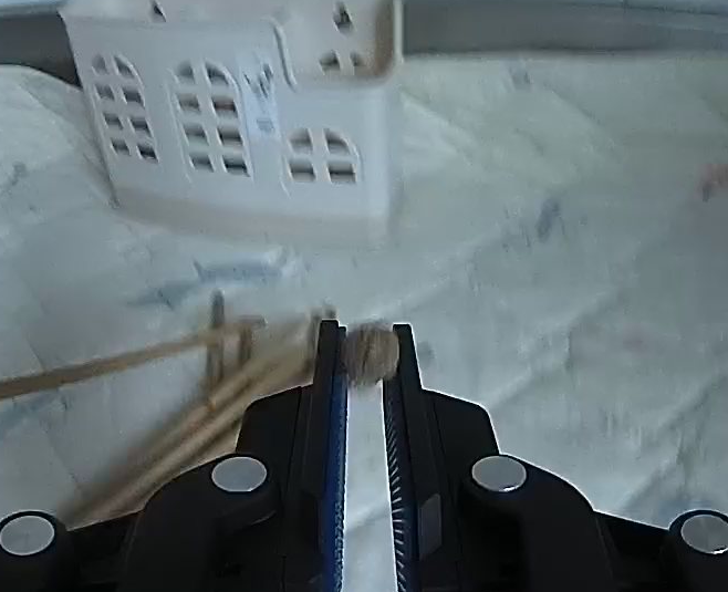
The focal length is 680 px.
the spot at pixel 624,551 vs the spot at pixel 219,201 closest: the spot at pixel 624,551
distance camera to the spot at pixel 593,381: 12.5 inches
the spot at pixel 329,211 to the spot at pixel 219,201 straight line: 2.7 inches
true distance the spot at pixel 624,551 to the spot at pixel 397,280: 12.0 inches
